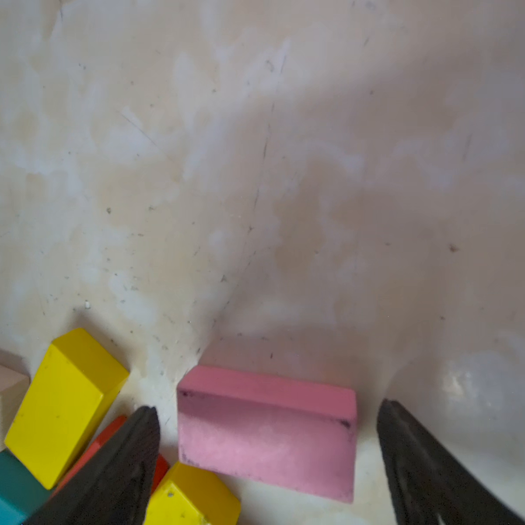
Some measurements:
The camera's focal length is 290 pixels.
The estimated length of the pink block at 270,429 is 2.5 inches.
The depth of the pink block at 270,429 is 3.9 inches.
